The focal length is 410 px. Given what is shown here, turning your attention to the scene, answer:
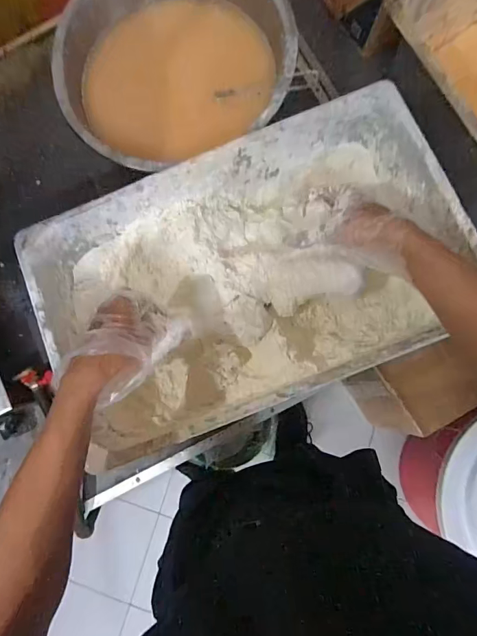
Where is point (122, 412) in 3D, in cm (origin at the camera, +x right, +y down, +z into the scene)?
(-16.2, 13.1, 55.1)

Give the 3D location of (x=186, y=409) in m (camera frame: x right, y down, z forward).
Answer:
(-0.075, 0.130, 0.572)

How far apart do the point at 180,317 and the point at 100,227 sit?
0.622 ft

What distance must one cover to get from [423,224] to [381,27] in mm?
328

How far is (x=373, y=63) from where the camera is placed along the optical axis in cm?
71.4

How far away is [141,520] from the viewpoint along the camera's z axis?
4.544 ft

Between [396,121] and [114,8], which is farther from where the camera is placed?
[114,8]

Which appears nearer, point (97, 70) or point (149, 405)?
point (149, 405)

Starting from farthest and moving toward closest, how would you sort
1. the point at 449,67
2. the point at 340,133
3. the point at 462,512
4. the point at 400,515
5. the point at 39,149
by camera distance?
the point at 462,512 → the point at 449,67 → the point at 39,149 → the point at 340,133 → the point at 400,515

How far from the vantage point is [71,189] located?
0.684 m

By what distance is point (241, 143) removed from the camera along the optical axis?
1.766 ft

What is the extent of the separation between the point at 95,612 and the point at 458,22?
1670 millimetres

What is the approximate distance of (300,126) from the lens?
0.550m

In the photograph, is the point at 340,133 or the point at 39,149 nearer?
the point at 340,133

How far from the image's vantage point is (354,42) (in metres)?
0.702

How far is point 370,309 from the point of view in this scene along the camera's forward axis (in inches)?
23.90

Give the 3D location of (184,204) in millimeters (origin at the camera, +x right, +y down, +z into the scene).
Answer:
(-78, -160, 583)

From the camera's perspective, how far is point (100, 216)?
21.42 inches

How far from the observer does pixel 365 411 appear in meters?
1.383

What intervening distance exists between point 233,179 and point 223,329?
215mm

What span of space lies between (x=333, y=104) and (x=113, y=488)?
0.617 meters

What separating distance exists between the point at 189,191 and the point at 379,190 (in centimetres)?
28.5

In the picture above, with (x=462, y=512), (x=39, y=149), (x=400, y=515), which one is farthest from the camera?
(x=462, y=512)
